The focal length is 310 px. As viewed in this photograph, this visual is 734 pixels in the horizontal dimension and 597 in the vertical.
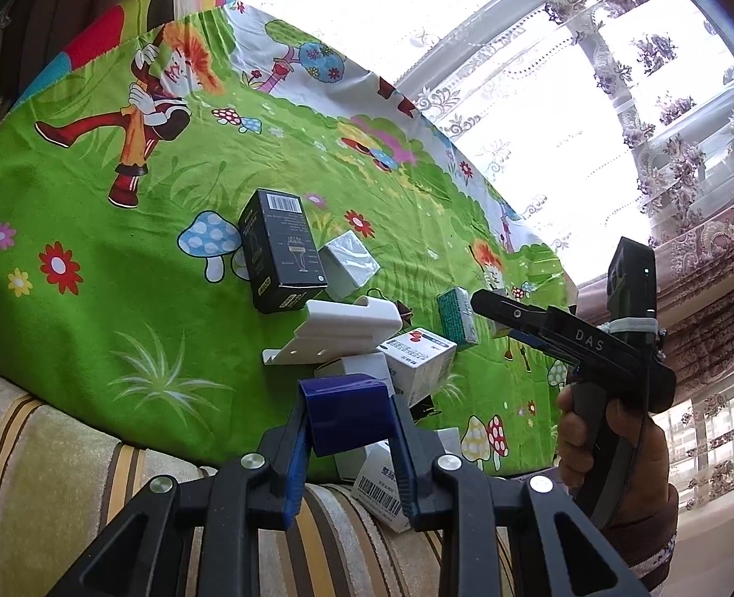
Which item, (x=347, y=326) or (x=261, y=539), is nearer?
(x=261, y=539)

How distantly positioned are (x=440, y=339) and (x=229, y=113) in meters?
0.335

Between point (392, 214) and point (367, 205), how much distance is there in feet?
0.145

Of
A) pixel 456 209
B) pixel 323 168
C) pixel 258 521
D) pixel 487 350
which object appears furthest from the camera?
pixel 456 209

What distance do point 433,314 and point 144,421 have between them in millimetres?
305

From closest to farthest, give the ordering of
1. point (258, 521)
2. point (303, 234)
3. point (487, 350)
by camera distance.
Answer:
point (258, 521) → point (303, 234) → point (487, 350)

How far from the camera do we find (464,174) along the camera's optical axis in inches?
25.25

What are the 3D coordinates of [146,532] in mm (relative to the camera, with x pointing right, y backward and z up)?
(-47, -40, -50)

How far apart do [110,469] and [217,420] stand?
7.8 centimetres

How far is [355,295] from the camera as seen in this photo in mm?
286

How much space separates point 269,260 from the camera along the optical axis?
19.5 centimetres

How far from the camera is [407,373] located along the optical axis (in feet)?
0.717

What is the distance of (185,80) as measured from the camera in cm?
24.3

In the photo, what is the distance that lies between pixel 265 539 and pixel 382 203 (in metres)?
0.384

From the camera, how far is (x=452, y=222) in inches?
21.03

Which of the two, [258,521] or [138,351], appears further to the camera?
[138,351]

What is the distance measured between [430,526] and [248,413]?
0.484ft

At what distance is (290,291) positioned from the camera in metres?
0.196

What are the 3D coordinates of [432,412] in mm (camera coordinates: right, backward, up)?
(64, -279, -108)

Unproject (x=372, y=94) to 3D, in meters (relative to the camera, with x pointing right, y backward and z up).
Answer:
(0.017, -0.502, 0.388)

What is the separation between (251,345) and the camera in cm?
19.8

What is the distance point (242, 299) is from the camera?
20.7cm
